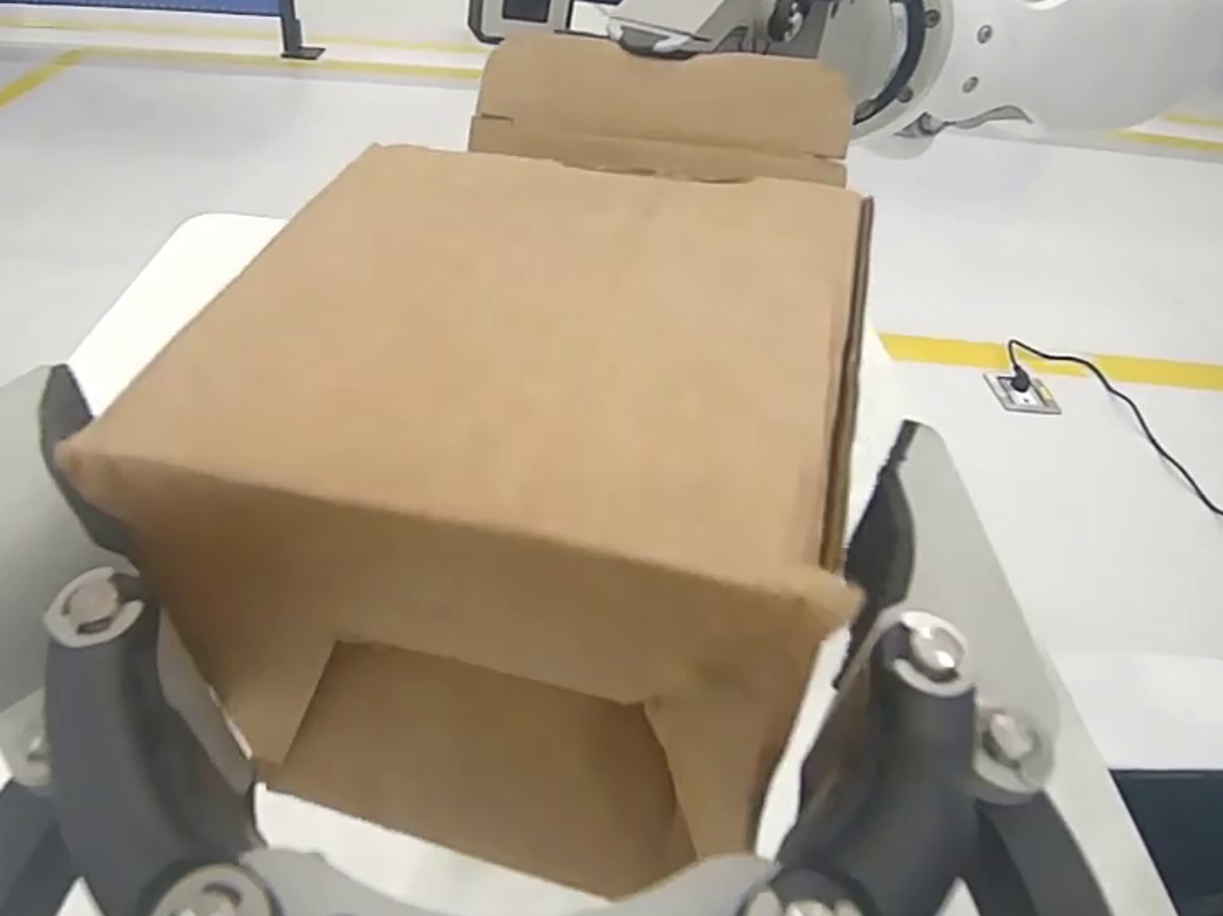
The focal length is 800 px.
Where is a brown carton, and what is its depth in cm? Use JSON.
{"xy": [480, 495], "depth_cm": 8.3}
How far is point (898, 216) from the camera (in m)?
2.248
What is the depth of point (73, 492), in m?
0.093
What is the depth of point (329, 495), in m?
0.083
